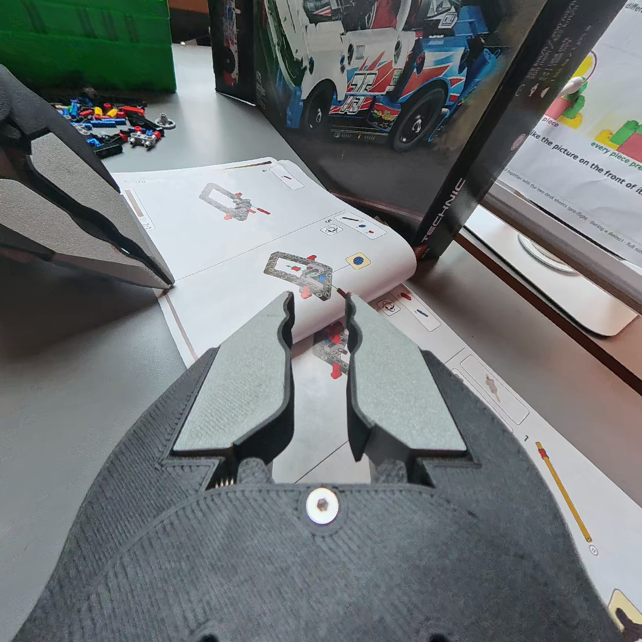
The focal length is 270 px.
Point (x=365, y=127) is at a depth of 25.1 cm.
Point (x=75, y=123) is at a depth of 29.2 cm.
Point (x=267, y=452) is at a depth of 7.1 cm.
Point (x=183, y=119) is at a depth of 35.9 cm.
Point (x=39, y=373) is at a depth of 15.6 cm.
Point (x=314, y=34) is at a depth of 27.3 cm.
